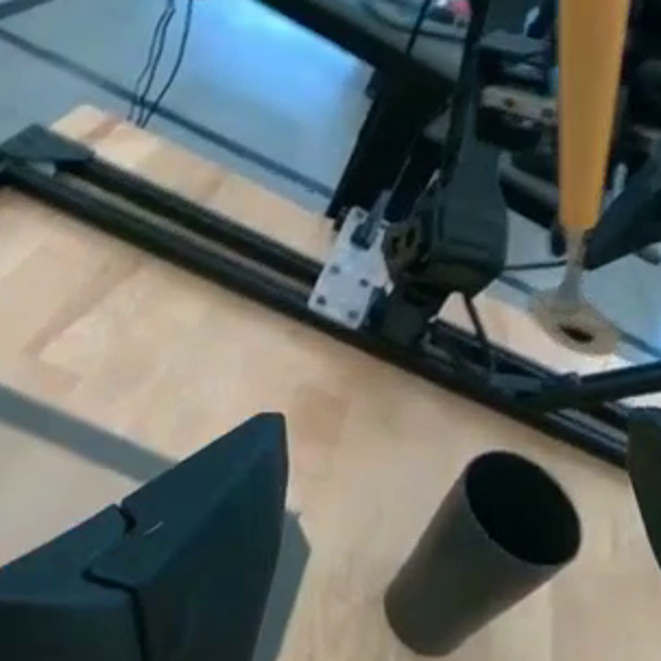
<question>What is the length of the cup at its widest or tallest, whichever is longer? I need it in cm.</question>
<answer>14.4 cm</answer>
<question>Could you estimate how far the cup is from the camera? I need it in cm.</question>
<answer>37.4 cm</answer>
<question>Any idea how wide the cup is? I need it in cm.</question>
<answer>6.4 cm</answer>
